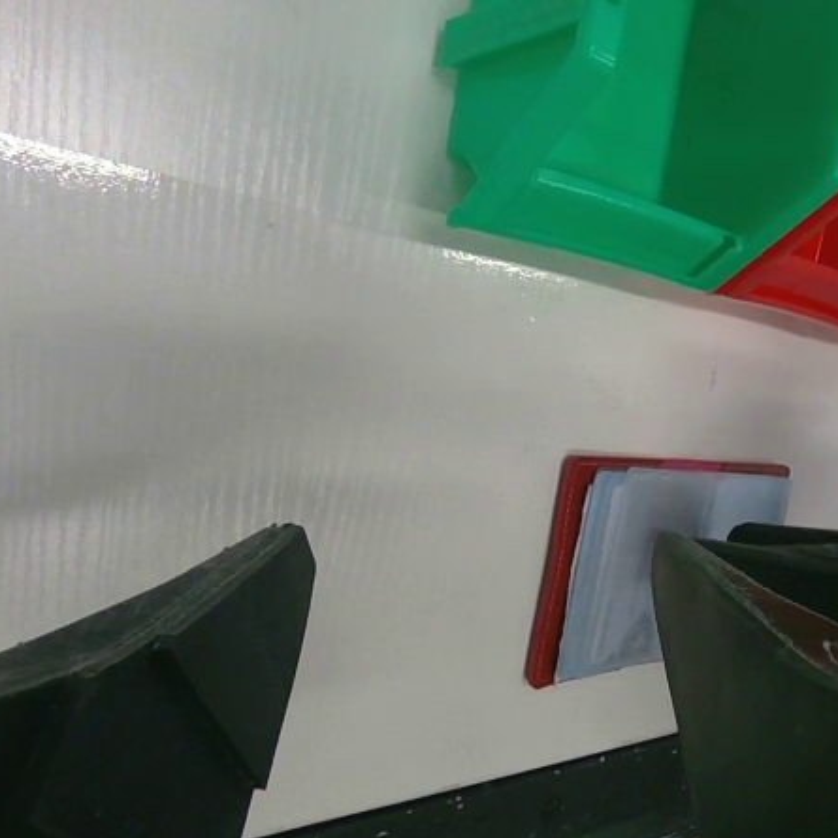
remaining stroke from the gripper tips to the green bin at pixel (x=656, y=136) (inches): 7.9
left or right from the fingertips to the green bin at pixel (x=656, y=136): right
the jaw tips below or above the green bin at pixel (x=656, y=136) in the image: below
